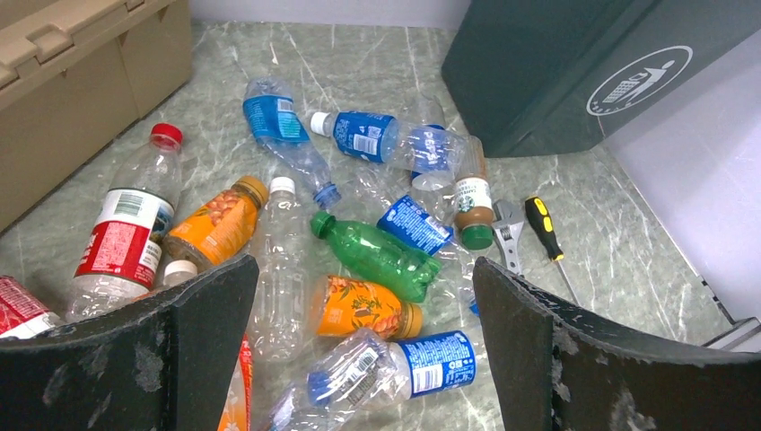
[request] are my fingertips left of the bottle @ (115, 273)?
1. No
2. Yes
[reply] 1.
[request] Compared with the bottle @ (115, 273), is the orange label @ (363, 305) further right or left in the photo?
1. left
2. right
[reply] 2.
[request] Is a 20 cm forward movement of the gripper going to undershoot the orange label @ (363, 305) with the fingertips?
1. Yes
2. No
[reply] 2.
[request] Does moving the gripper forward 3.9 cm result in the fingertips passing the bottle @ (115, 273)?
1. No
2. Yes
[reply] 1.
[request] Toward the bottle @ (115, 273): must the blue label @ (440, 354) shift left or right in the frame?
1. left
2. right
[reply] 1.
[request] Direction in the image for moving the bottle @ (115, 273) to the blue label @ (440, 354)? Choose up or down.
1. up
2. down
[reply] 2.
